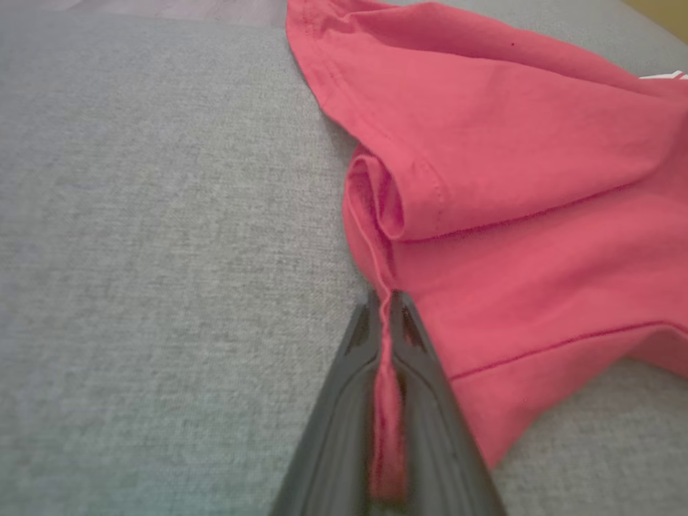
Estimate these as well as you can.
Input: What's the range from the camera to the point at x=664, y=376? Answer in a sentence.
Output: Relative to the camera, the point at x=664, y=376 sits at a depth of 8.9 centimeters.
Input: Which one is closer to the lens, the point at x=278, y=201 or the point at x=36, y=388, in this image? Answer in a sentence.
Output: Looking at the point at x=278, y=201 and the point at x=36, y=388, the camera sits closer to the point at x=36, y=388.
Input: Quick check: how far is the point at x=314, y=304 from the point at x=183, y=101? Answer in a sentence.
Output: A straight line from the point at x=314, y=304 to the point at x=183, y=101 would be 11.8 centimeters long.
